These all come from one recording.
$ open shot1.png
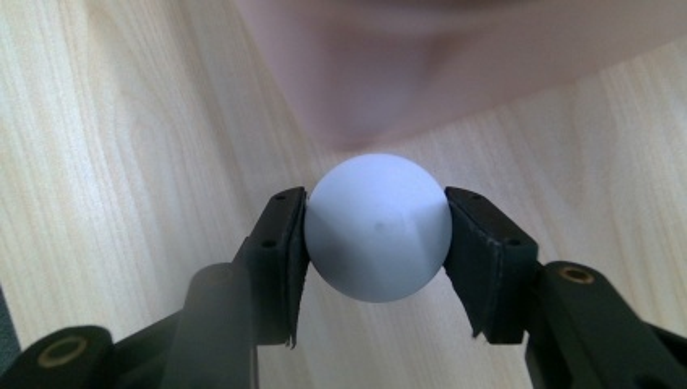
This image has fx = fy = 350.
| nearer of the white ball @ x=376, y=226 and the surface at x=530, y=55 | the white ball @ x=376, y=226 |
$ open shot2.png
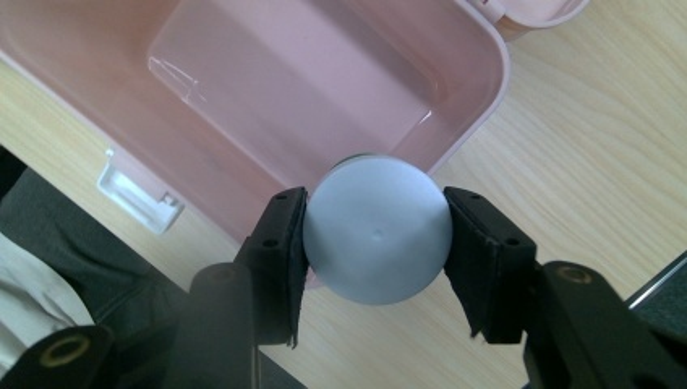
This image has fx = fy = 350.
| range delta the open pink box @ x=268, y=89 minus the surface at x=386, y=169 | 19 cm |
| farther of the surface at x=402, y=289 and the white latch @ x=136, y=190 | the white latch @ x=136, y=190 |
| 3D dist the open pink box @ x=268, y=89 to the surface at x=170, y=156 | 11 cm |
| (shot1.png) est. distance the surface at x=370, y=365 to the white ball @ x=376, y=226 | 9 cm |
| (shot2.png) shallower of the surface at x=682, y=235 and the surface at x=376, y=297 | the surface at x=376, y=297 |
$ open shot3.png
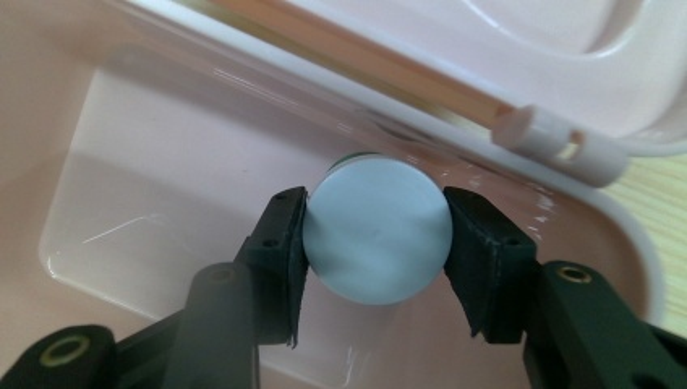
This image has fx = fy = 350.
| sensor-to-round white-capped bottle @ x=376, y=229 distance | 9 cm |
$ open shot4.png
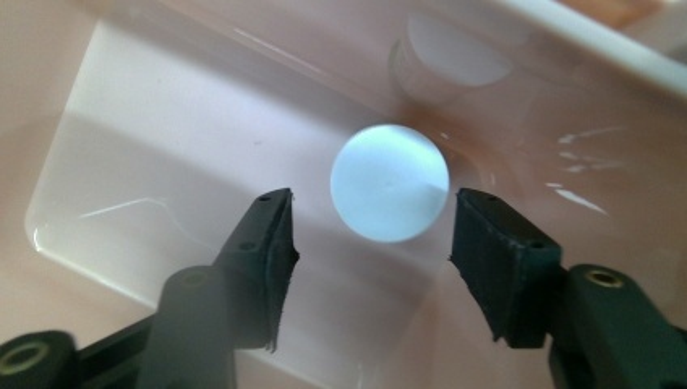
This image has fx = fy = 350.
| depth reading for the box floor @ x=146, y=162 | 17 cm |
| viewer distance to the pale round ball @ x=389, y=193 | 12 cm |
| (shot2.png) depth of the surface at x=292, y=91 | 28 cm |
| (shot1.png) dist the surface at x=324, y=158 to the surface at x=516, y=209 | 9 cm |
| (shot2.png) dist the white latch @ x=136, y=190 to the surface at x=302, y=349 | 22 cm |
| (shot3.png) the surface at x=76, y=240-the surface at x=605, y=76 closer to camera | the surface at x=605, y=76 |
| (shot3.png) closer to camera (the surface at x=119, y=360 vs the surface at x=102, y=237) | the surface at x=119, y=360 |
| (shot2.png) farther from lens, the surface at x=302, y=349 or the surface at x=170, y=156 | the surface at x=302, y=349 |
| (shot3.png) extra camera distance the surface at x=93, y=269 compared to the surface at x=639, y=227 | 13 cm |
